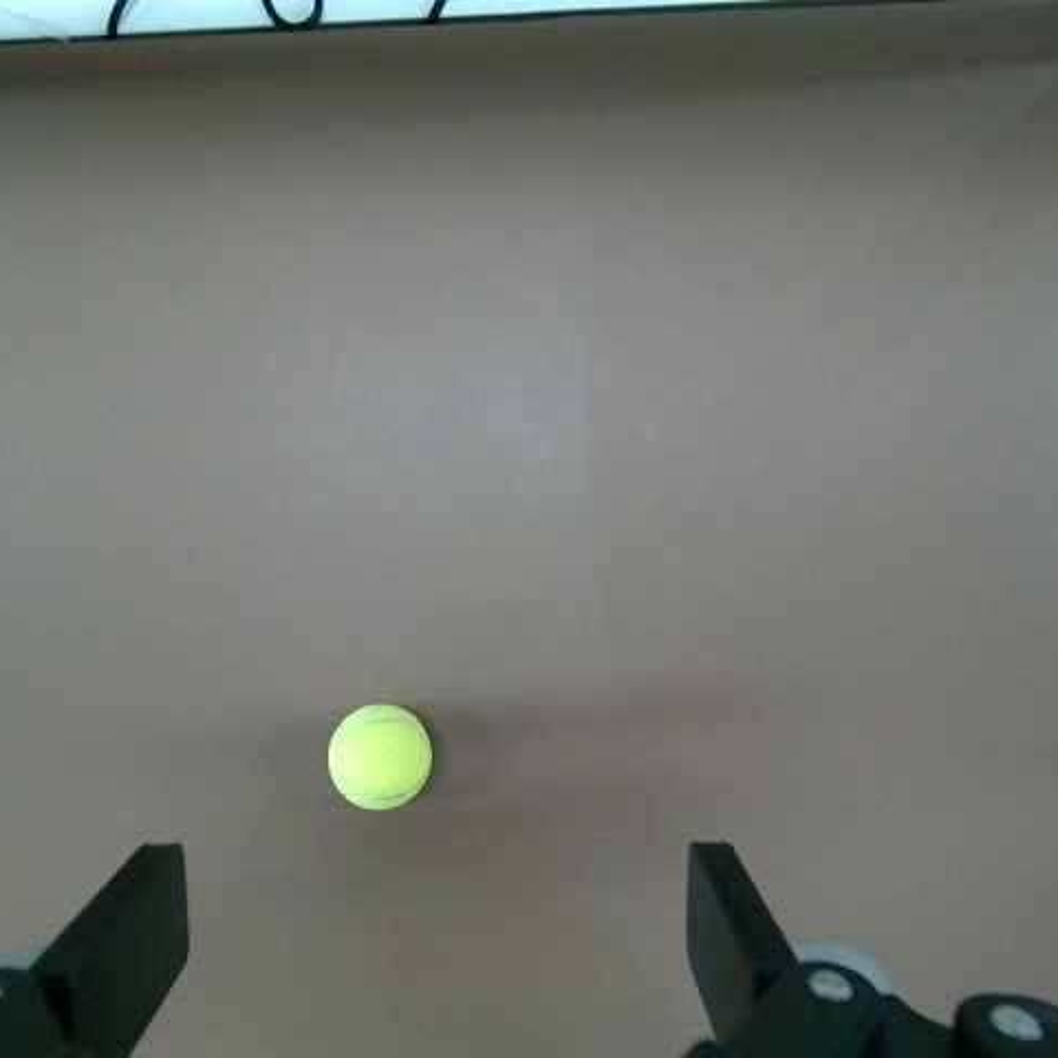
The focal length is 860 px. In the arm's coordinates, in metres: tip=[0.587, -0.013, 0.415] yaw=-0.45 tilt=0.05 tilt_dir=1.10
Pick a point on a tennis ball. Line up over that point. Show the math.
Tennis ball: at (382, 750)
Spot straight below the gripper: (479, 611)
Error right in the image ≈ -0.060 m
Error up in the image ≈ -0.079 m
Image right, in the arm's axes = (cos(yaw), sin(yaw)) = (cos(-0.45), sin(-0.45)) = (0.900, -0.435)
Image up, in the arm's axes = (-sin(yaw), cos(yaw)) = (0.435, 0.900)
Move = error right * image right + error up * image up = -0.060 * (0.900, -0.435) + (-0.079) * (0.435, 0.900) = (-0.088, -0.045) m
Goal = tip + move = (0.587, -0.013) + (-0.088, -0.045) = (0.499, -0.058) m
Length of the move = sqrt((-0.088)^2 + (-0.045)^2) = 0.099 m
Already lined up (within 0.02 m)? 0.099 >= 0.02, so no
